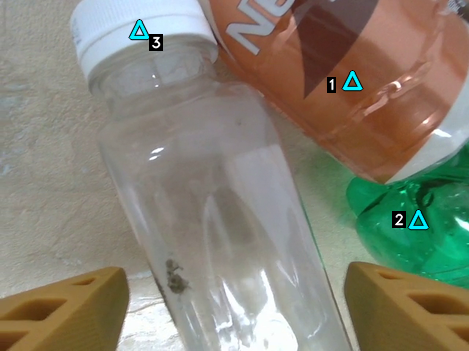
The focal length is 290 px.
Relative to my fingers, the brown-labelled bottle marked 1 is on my right.
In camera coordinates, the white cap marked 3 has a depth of 0.071 m.
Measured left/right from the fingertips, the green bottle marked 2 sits 0.064 m right.
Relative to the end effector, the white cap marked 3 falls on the left.
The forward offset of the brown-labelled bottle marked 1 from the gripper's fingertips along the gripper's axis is 0.015 m.
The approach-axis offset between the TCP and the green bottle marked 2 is 0.013 m.
